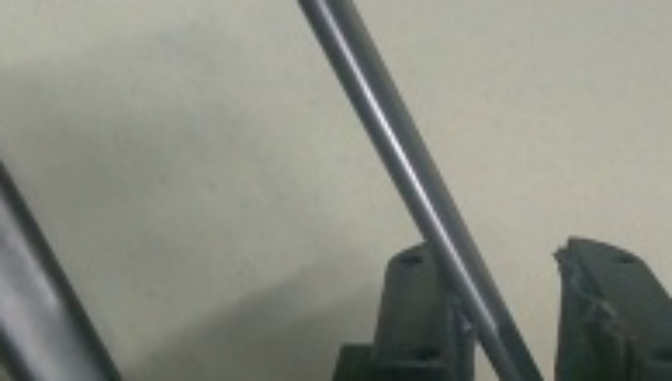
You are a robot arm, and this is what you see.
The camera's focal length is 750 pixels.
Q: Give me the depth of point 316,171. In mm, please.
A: 139 mm.
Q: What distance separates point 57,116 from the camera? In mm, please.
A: 126 mm.
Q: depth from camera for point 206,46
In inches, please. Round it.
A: 6 in.
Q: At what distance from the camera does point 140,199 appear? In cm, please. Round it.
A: 12 cm.
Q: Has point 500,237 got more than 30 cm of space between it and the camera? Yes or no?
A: No.
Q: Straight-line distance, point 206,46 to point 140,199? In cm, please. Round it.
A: 3 cm.
